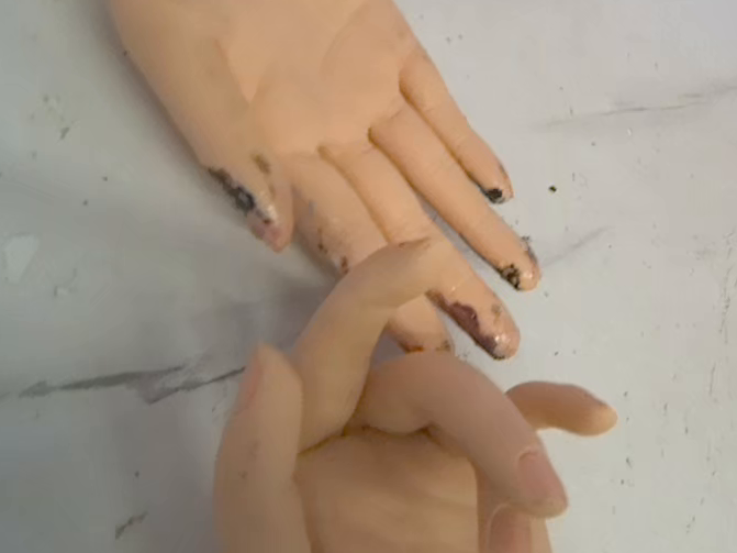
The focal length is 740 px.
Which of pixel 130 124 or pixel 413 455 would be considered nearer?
pixel 413 455

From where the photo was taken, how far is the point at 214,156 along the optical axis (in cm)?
18.6

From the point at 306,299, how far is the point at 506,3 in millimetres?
175

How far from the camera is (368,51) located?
0.225 metres

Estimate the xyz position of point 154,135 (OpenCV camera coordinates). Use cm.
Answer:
(-5.4, -3.6, 21.3)

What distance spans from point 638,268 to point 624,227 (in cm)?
1.9

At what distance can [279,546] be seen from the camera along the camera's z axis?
155 mm

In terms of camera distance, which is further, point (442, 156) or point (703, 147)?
point (703, 147)

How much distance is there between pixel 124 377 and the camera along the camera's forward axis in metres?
0.189

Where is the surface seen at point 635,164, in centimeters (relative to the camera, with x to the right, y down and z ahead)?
(12.9, -5.1, 33.6)

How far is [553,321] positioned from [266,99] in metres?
0.130

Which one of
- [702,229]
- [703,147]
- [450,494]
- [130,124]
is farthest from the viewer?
[703,147]

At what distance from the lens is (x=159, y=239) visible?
0.204m

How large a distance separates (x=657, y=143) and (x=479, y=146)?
0.167 m

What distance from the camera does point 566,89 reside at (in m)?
0.324

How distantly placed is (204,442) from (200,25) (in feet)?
0.308

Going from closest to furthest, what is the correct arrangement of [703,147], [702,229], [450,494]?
[450,494], [702,229], [703,147]

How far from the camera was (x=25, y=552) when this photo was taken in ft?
0.554

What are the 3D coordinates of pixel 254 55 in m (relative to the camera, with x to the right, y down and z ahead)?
(-0.028, -0.056, 0.205)

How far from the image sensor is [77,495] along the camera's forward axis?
0.579 feet

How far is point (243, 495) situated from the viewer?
15.5cm

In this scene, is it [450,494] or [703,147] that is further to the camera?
[703,147]

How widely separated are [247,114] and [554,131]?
16.4 cm
